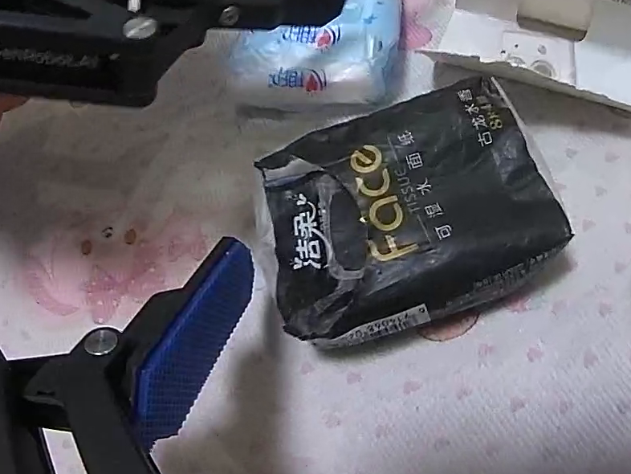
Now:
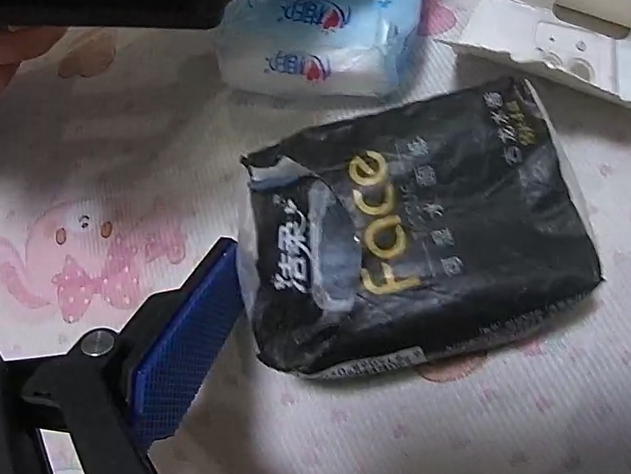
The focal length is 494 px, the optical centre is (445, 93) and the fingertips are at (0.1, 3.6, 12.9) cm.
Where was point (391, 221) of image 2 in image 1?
[390, 200]
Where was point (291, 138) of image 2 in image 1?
[297, 142]
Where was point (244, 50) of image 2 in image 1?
[249, 69]
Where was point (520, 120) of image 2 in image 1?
[489, 110]
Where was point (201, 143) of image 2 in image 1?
[213, 155]
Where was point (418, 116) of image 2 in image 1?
[404, 113]
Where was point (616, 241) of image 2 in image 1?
[584, 211]
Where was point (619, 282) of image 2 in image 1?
[590, 244]
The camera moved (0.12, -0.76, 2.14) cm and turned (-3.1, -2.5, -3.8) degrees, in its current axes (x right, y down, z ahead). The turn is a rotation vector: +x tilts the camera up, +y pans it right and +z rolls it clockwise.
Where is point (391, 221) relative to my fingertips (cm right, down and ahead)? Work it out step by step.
Same point in image 1: (390, 200)
Lens distortion: small
With the camera's turn undone = (390, 200) rotated by (3.1, 2.5, 3.8) degrees = (406, 169)
Parallax in y = 169 - 221 = -52 px
Pixels from centre = 169 - 93 = 76 px
Depth = (focal length * move down - pixels from centre * move ahead) / parallax = (494 * (-0.76) - 76 * 2.14) / (-52) = (-375.44 - 162.64) / (-52) = -538.08 / (-52) = 10.3 cm
Right of the camera = (x - centre x) * depth / focal length = (391 - 445) * 10.3 / 494 = -1.1 cm
Down from the camera = (y - centre y) * depth / focal length = (221 - 93) * 10.3 / 494 = 2.7 cm
From the fingertips = (right, down, depth) - fingertips = (-1.1, 2.7, 10.3) - (0.1, 3.6, 12.9) = (-1.2, -0.9, -2.6) cm
Would closing now pinch that exact spot? maybe
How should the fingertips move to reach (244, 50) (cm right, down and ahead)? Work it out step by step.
Same point in image 1: (249, 69)
Lens distortion: large, but it has little effect on this depth
With the camera's turn undone = (249, 69) rotated by (3.1, 2.5, 3.8) degrees = (276, 31)
Parallax in x = 276 - 244 = 32 px
Pixels from centre = 276 - 445 = -169 px
Depth = (focal length * move right - pixels from centre * move ahead) / parallax = (494 * 0.12 - (-169) * 2.14) / 32 = (59.28 - (-361.66)) / 32 = 420.94 / 32 = 13.2 cm
Right of the camera ≈ -5.7 cm
Down from the camera ≈ -1.2 cm
From the fingertips = (right, down, depth) - fingertips = (-5.7, -1.2, 13.2) - (0.1, 3.6, 12.9) = (-5.8, -4.8, 0.3) cm
Would closing now pinch that exact spot? no
